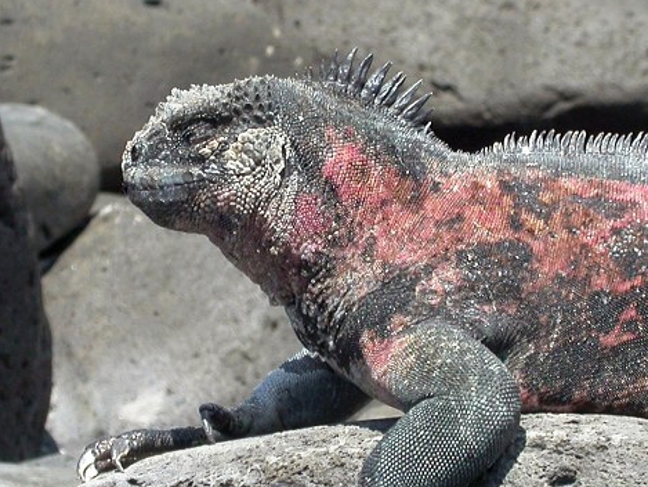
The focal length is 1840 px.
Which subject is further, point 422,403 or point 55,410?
point 55,410

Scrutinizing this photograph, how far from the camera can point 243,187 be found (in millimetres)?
3603

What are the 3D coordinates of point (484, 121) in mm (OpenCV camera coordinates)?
(906, -691, 10373)

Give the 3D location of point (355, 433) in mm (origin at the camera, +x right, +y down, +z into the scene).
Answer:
(60, 359, 3476)

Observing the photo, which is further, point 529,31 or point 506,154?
point 529,31

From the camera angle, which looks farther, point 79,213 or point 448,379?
point 79,213

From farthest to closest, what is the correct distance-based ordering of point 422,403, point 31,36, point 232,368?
point 31,36 → point 232,368 → point 422,403

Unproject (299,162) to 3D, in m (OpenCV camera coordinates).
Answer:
(-0.05, -0.16, 3.61)

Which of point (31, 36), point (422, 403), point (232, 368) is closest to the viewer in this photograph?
point (422, 403)

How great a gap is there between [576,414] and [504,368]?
25cm

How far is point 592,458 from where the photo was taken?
10.9 feet

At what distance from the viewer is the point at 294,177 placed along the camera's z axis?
361 centimetres

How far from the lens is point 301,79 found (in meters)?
3.85

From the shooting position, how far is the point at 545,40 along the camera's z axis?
10.5 meters

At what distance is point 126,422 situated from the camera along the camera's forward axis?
803 centimetres

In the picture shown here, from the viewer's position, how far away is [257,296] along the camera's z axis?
26.2 feet

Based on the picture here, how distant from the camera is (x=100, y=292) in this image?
335 inches

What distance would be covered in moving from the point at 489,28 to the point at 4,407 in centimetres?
441

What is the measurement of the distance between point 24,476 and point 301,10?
19.7 ft

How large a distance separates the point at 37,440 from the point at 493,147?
13.4 feet

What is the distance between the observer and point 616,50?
10405mm

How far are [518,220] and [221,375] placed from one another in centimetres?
434

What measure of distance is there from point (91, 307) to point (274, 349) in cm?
104
